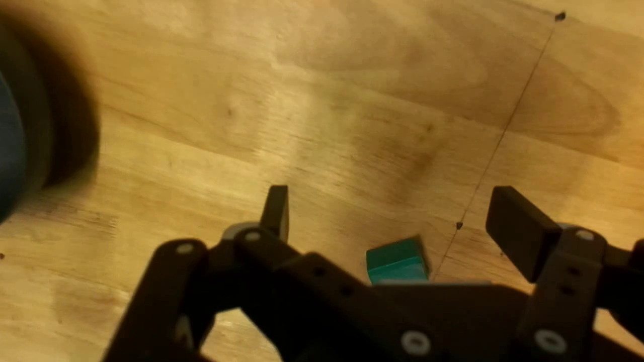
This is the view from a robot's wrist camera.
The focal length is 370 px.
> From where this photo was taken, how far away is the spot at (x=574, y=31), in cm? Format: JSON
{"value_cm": 22.9}
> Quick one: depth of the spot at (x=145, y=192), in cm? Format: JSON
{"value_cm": 29.0}
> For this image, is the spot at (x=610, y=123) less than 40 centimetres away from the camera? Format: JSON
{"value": true}
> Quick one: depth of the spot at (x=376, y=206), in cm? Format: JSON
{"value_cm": 27.6}
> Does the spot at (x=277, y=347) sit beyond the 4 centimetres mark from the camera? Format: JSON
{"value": true}
